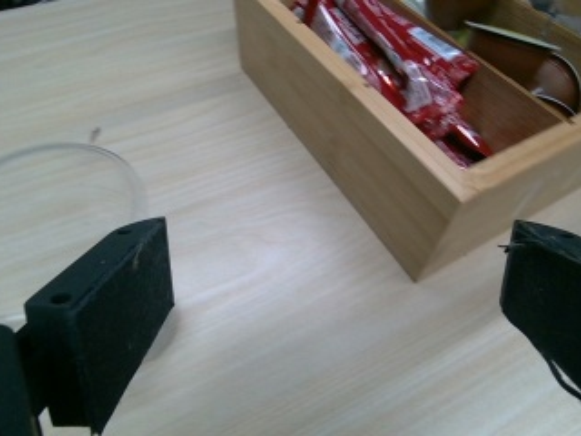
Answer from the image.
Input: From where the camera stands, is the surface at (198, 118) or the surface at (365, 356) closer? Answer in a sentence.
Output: In this photo, of the surface at (198, 118) and the surface at (365, 356), the one closer to the camera is the surface at (365, 356).
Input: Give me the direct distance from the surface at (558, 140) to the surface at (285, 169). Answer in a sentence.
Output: Measured in 3D, the distance from the surface at (558, 140) to the surface at (285, 169) is 155 mm.
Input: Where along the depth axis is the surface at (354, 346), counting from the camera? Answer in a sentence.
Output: Measured from the camera, the surface at (354, 346) is 197 mm away.
